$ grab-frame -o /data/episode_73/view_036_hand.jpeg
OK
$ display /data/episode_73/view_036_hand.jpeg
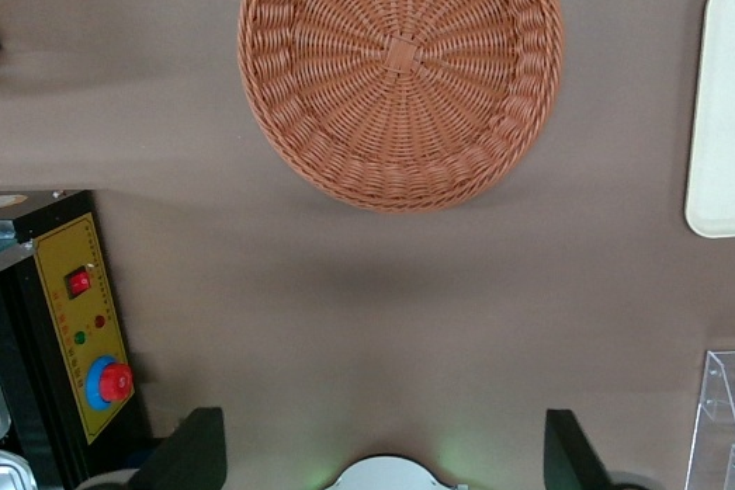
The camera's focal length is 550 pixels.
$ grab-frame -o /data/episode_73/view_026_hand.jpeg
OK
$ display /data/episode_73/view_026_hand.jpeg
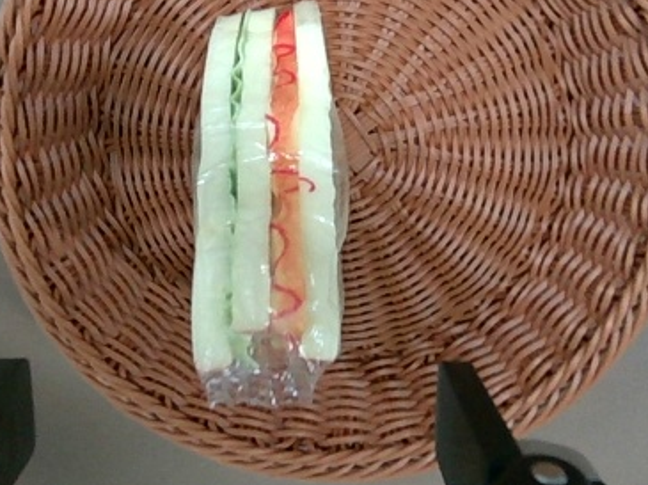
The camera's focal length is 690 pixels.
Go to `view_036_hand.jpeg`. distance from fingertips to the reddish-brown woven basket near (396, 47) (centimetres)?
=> 43.3 centimetres.
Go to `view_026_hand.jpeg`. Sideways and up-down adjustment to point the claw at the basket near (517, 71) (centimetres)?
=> Right 11.4 centimetres, up 6.3 centimetres.
